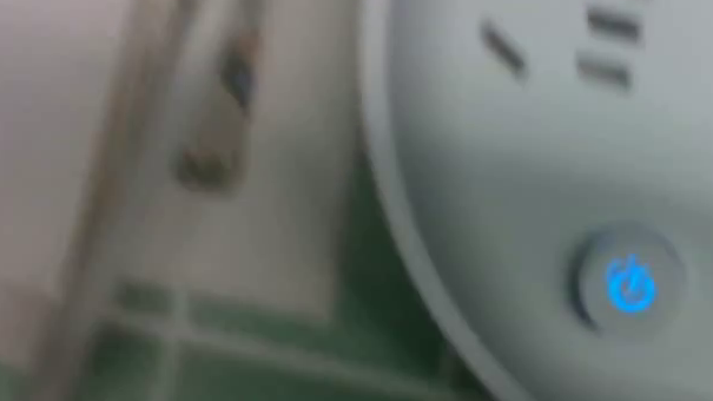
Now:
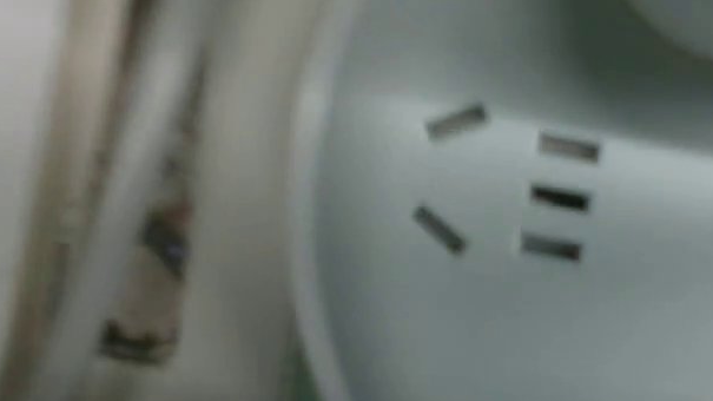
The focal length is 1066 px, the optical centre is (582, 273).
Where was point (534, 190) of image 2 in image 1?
[590, 16]
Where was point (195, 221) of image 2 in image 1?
[262, 54]
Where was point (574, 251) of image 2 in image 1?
[624, 76]
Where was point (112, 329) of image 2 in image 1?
[186, 157]
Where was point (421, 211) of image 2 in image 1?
[487, 31]
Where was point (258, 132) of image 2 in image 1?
out of view
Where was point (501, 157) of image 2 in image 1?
out of view
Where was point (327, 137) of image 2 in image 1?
out of view
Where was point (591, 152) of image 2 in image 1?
out of view
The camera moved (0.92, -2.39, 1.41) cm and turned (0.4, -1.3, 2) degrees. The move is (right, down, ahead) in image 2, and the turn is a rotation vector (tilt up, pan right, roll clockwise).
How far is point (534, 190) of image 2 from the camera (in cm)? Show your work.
In image 1: (590, 16)
Lens distortion: small
With the camera's turn undone = (590, 16) rotated by (-0.4, 1.3, -2) degrees = (605, 23)
Disparity in y = 23 − 190 = -167 px
Pixels from centre = 23 − 273 = -250 px
Depth = (focal length × move down − pixels from centre × move ahead) ÷ disparity = (1066 × (-2.39) − (-250) × 1.41) ÷ (-167) = (-2547.74 − (-352.5)) ÷ (-167) = -2195.24 ÷ (-167) = 13.1 cm
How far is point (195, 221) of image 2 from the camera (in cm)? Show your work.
In image 1: (262, 54)
Lens distortion: small
With the camera's turn undone = (262, 54) rotated by (-0.4, 1.3, -2) degrees = (281, 74)
Disparity in y = 74 − 221 = -147 px
Pixels from centre = 74 − 273 = -199 px
Depth = (focal length × move down − pixels from centre × move ahead) ÷ disparity = (1066 × (-2.39) − (-199) × 1.41) ÷ (-147) = (-2547.74 − (-280.59)) ÷ (-147) = -2267.15 ÷ (-147) = 15.4 cm
